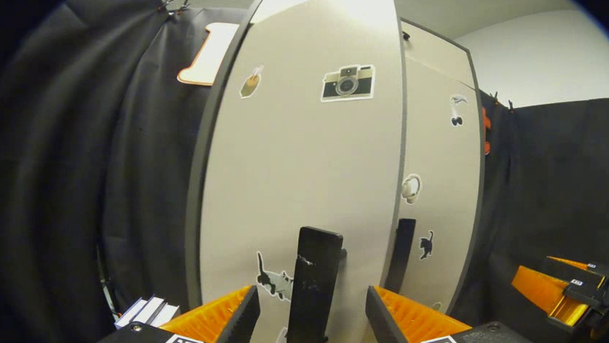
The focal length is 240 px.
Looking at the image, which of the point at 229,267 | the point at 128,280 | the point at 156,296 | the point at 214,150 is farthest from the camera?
the point at 156,296

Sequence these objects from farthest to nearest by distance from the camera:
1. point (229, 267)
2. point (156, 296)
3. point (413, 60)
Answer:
point (156, 296) > point (413, 60) > point (229, 267)

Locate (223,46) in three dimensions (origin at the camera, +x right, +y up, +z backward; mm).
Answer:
(-259, 452, -605)

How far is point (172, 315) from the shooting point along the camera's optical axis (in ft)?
1.213

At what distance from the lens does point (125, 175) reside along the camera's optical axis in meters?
0.502

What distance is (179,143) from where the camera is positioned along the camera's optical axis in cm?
58.9

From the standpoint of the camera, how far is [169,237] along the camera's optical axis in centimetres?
57.1

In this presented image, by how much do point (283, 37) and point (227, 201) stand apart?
0.791 feet

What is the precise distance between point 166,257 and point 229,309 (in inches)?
24.42

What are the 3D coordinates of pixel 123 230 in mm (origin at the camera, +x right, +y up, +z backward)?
(-509, -171, -480)

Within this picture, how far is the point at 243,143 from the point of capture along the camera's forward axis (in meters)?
0.248

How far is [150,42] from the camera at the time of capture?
53.0cm

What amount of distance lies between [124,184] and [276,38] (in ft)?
1.862

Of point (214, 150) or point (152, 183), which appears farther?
point (152, 183)

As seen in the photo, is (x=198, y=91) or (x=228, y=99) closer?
(x=228, y=99)

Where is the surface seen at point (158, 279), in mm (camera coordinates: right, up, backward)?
(-467, -370, -545)

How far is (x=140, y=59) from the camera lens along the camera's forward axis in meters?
0.514

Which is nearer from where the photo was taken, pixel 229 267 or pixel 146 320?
pixel 229 267

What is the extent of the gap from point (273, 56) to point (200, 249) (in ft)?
0.961

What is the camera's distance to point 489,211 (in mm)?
592

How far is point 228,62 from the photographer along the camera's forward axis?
0.975 ft

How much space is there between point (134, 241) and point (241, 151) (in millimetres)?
560

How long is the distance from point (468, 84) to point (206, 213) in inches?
21.57
